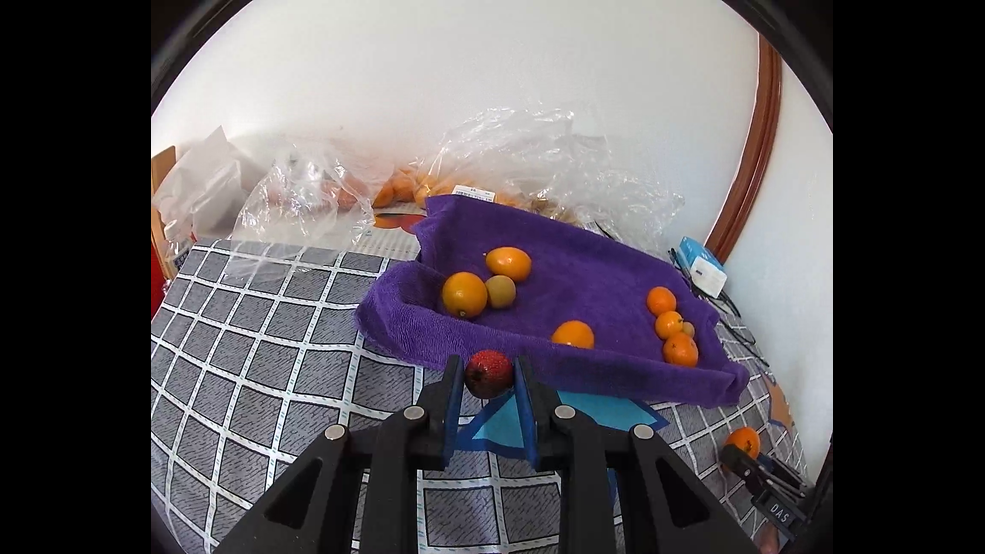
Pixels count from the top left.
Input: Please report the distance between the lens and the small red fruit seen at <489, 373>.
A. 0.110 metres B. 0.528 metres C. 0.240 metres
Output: A
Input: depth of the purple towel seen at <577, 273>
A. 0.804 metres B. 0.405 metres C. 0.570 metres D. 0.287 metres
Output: D
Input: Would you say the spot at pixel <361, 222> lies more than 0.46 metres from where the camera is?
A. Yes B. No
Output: B
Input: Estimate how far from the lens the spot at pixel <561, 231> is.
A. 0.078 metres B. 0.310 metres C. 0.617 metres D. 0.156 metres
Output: B
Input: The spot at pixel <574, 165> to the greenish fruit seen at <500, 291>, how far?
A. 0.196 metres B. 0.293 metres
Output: B
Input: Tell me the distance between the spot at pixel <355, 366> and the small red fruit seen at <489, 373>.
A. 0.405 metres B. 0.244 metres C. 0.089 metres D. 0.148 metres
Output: C
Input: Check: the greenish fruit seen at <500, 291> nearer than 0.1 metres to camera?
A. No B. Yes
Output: A
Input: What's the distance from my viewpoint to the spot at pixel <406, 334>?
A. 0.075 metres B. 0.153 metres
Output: B
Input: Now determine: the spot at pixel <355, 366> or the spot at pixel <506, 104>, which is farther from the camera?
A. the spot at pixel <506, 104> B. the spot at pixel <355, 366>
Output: A
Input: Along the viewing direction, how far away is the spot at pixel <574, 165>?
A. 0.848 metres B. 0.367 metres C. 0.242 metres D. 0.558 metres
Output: B
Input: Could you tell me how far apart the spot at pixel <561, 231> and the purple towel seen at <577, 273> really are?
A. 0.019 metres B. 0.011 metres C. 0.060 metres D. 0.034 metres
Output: C
